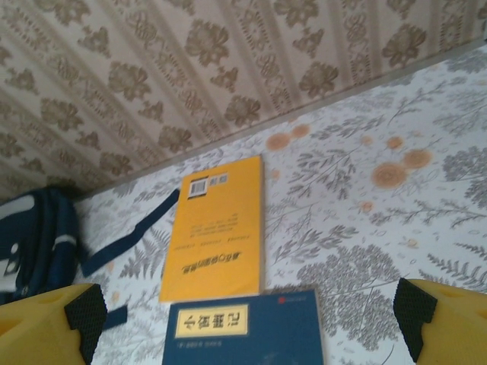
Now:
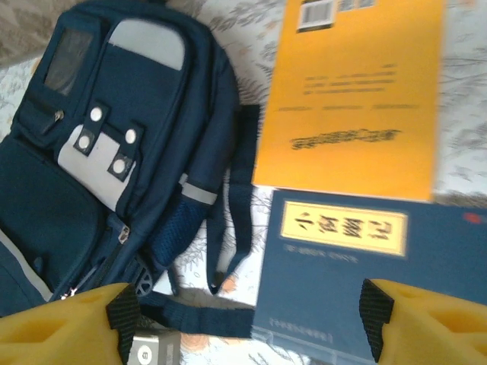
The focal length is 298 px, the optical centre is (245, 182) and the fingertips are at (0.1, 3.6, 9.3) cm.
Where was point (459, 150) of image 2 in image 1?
[278, 259]
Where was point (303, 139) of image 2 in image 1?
[189, 266]
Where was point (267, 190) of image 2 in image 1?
[166, 306]
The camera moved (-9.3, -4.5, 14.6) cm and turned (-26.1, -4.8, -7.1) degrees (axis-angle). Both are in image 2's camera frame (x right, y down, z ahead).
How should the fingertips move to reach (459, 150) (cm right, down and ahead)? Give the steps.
Same point in image 1: (278, 259)
Lens distortion: small
Corrected for the turn = (278, 259) rotated by (26.1, 4.8, 7.1) degrees = (302, 126)
Parallax in x = 302 − 459 = -157 px
Pixels from centre = 302 − 245 = 57 px
Depth = (focal length × move right − pixels from centre × move ahead) ÷ parallax = (298 × (-9.3) − 57 × 14.6) ÷ (-157) = (-2771.4 − 832.2) ÷ (-157) = -3603.6 ÷ (-157) = 23.0 cm
Right of the camera ≈ 16.8 cm
Down from the camera ≈ -2.5 cm
From the fingertips = (right, down, depth) − fingertips = (16.8, -2.5, 23.0) − (0.1, 3.6, 9.3) = (16.7, -6.1, 13.7) cm
Between the fingers? no
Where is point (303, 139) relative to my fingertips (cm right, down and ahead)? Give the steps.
Same point in image 1: (189, 266)
Lens distortion: small
Corrected for the turn = (189, 266) rotated by (26.1, 4.8, 7.1) degrees = (214, 122)
Parallax in x = 214 − 303 = -89 px
Pixels from centre = 214 − 245 = -31 px
Depth = (focal length × move right − pixels from centre × move ahead) ÷ parallax = (298 × (-9.3) − (-31) × 14.6) ÷ (-89) = (-2771.4 − (-452.6)) ÷ (-89) = -2318.8 ÷ (-89) = 26.1 cm
Right of the camera = (x − centre x) × depth ÷ focal length = (303 − 245) × 26.1 ÷ 298 = 5.1 cm
Down from the camera = (y − centre y) × depth ÷ focal length = (139 − 182) × 26.1 ÷ 298 = -3.8 cm
From the fingertips = (right, down, depth) − fingertips = (5.1, -3.8, 26.1) − (0.1, 3.6, 9.3) = (5.0, -7.4, 16.8) cm
Between the fingers? no
